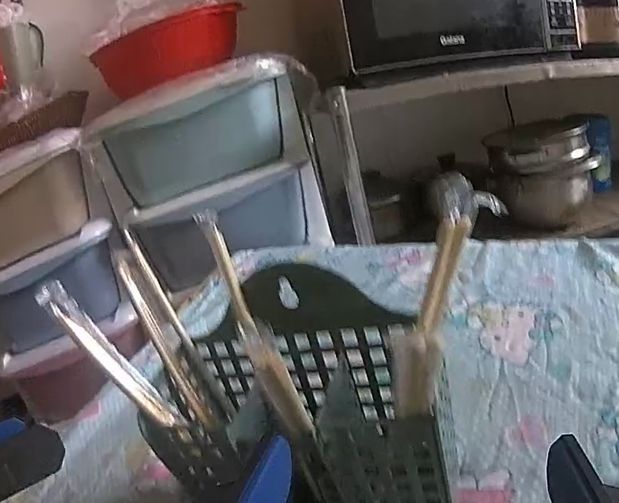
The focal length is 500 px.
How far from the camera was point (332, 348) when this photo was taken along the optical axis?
297mm

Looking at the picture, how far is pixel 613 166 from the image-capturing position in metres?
1.251

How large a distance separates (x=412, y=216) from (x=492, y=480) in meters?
0.854

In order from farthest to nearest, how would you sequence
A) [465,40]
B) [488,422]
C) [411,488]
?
1. [465,40]
2. [488,422]
3. [411,488]

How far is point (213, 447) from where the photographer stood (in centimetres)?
26.2

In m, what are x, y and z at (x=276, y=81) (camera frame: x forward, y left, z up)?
(0.798, 0.064, 0.283)

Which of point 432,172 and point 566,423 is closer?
point 566,423

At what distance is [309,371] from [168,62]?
25.02 inches

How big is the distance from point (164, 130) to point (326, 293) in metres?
0.568

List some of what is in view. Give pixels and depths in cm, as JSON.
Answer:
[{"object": "holder", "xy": [375, 436], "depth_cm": 22.6}]

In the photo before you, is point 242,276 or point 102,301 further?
point 102,301

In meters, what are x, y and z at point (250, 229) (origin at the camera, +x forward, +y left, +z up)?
(0.825, 0.099, 0.038)

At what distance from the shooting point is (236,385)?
0.330m

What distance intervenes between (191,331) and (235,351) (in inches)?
11.68

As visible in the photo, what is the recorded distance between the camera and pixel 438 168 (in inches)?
44.64

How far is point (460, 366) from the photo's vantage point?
1.323 ft

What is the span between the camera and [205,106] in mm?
741

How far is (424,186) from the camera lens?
109.6 cm
